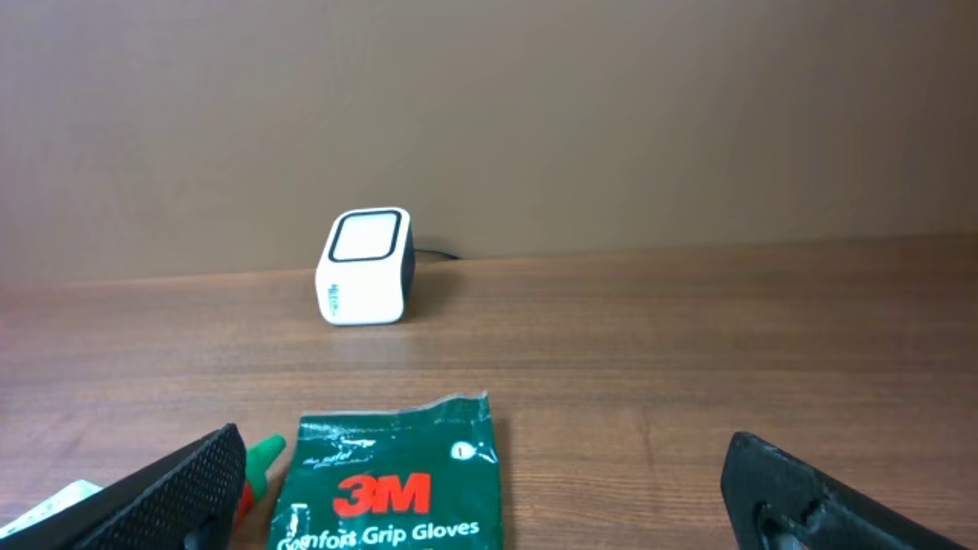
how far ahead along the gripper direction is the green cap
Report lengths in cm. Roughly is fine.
18

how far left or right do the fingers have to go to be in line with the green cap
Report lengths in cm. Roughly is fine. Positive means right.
-15

